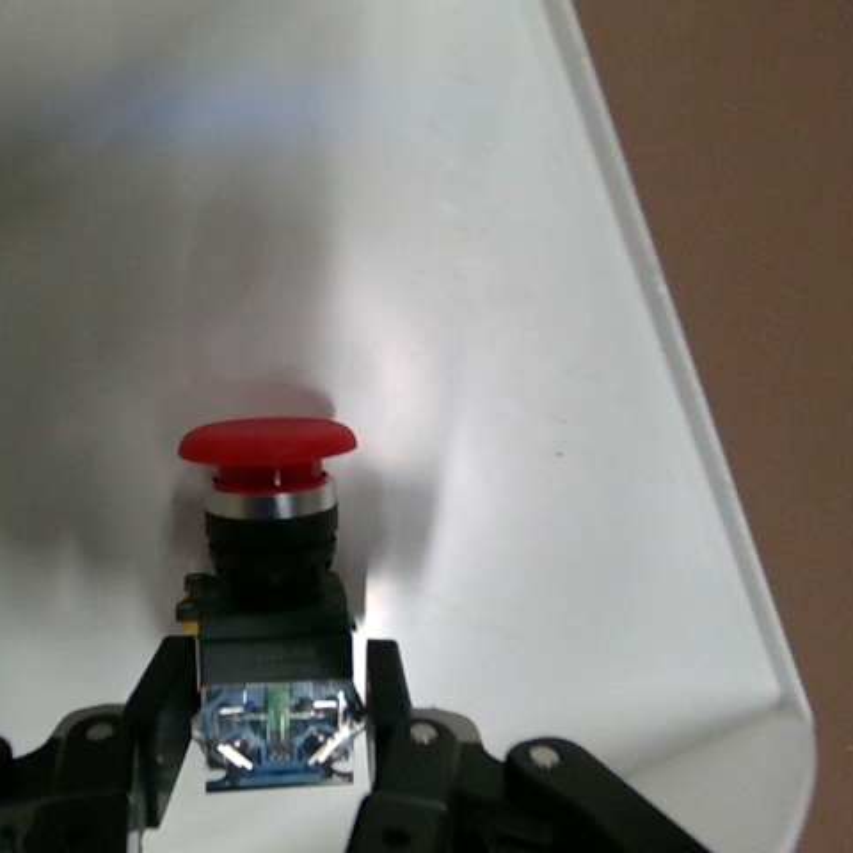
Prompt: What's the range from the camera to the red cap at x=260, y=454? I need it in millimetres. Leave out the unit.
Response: 145

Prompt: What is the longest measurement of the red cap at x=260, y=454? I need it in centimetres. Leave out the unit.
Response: 3.3

